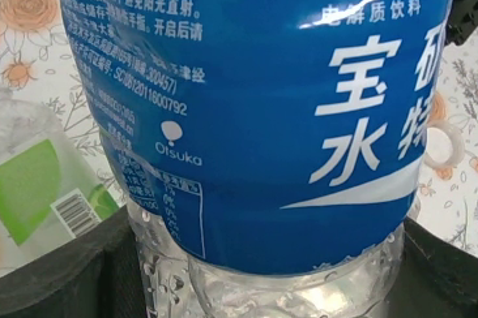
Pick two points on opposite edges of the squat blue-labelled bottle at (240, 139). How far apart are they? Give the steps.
Actual span ≈ 5.4 cm
Edges: (101, 139), (425, 139)
Span in pixels = 425 - 101 = 324 px
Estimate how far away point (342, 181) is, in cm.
7.4
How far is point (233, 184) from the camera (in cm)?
7.2
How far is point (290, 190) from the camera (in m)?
0.072
